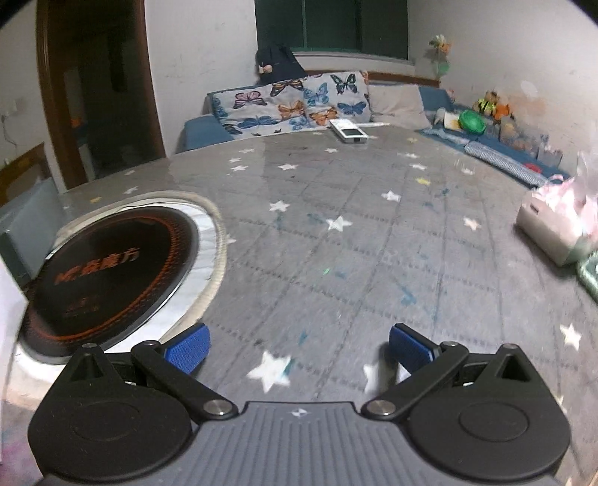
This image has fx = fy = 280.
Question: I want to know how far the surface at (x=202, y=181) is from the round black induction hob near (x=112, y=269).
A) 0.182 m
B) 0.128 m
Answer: A

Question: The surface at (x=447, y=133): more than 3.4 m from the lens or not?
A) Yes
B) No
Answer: B

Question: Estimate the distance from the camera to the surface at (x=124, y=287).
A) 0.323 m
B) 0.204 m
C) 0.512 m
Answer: B

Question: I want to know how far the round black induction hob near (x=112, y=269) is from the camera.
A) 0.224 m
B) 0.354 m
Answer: A

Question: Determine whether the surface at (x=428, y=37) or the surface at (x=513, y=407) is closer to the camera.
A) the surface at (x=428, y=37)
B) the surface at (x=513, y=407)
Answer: B

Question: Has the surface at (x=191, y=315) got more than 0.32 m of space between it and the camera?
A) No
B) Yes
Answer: A

